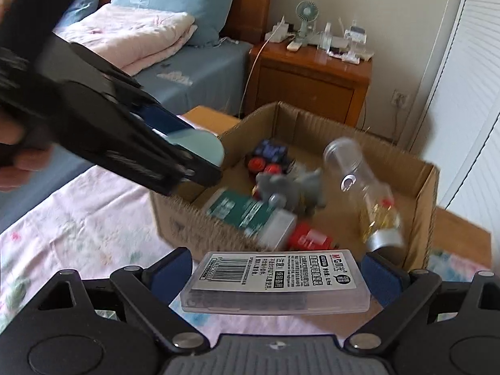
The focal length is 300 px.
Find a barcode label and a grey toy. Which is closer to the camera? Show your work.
Barcode label: pixel (322, 270), depth ≈ 13.3 cm
Grey toy: pixel (299, 193), depth ≈ 30.5 cm
Compare the depths: 13.3 < 30.5
Answer: barcode label
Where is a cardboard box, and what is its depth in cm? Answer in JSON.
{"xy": [181, 221], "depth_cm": 25.8}
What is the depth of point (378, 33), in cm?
124.3
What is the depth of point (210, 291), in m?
0.12
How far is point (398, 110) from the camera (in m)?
1.44
